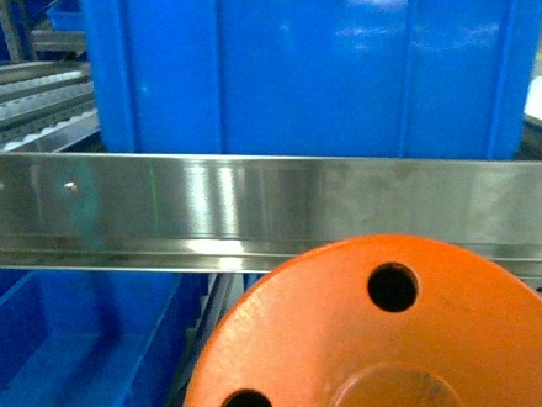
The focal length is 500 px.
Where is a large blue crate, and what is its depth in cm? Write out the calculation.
Position in the image: (258, 38)
Edge pixels: (88, 40), (537, 40)
Size in pixels = 537 - 88 = 449 px
Actual size ≈ 31.4 cm
Depth = focal length * actual size / size in pixels = 500 * 31.4 / 449 = 35.0 cm
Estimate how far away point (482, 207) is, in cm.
37.5
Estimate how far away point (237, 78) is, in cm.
35.1
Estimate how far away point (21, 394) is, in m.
0.917
